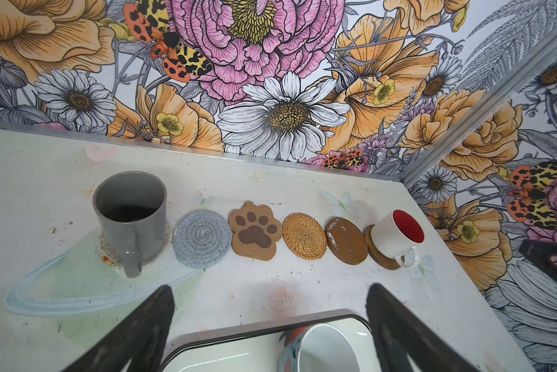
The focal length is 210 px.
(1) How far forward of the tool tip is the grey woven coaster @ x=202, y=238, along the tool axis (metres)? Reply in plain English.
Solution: Projected onto the approach axis, the distance from the fingertips to the grey woven coaster @ x=202, y=238 comes to 0.240 metres.
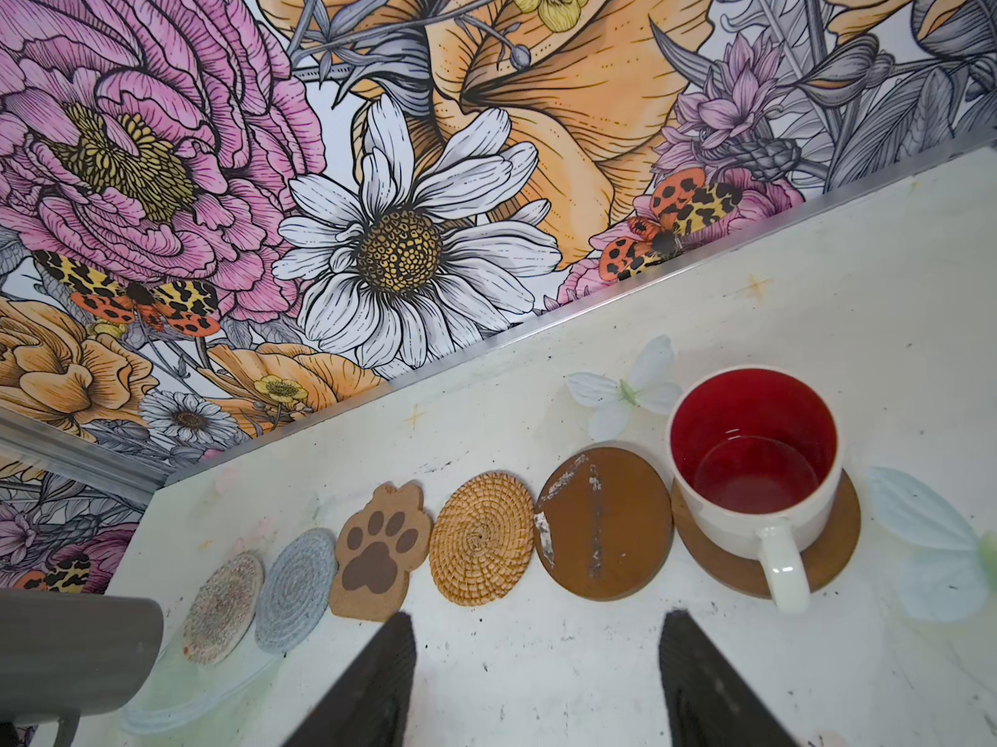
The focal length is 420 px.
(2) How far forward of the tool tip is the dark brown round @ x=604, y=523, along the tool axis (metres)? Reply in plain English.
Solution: Projected onto the approach axis, the distance from the fingertips to the dark brown round @ x=604, y=523 comes to 0.178 metres.
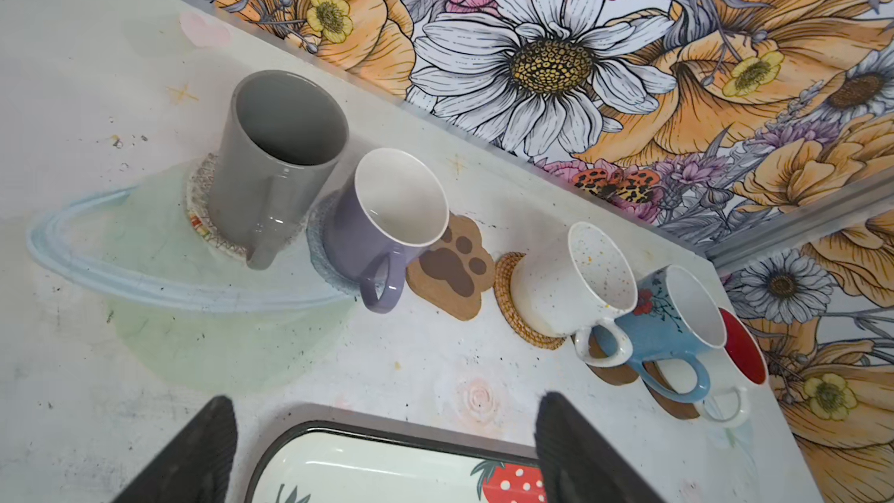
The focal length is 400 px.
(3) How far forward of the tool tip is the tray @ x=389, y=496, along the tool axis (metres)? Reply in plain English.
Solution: Projected onto the approach axis, the distance from the fingertips to the tray @ x=389, y=496 comes to 0.104 metres.
